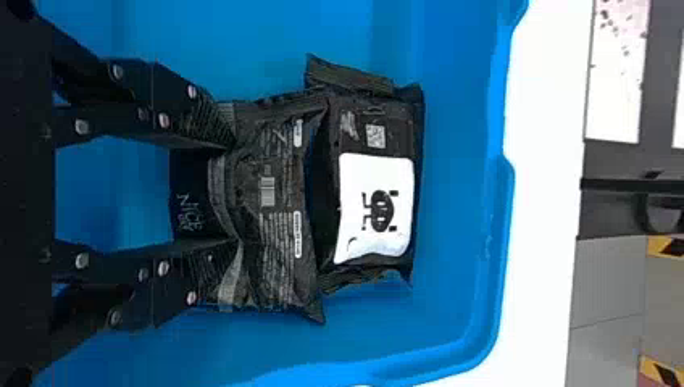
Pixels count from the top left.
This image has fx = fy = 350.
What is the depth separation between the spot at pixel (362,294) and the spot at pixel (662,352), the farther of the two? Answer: 150 cm.
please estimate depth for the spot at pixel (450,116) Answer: 22 cm.
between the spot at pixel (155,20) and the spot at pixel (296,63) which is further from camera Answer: The spot at pixel (296,63).
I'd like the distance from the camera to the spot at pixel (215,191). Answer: 17 cm.
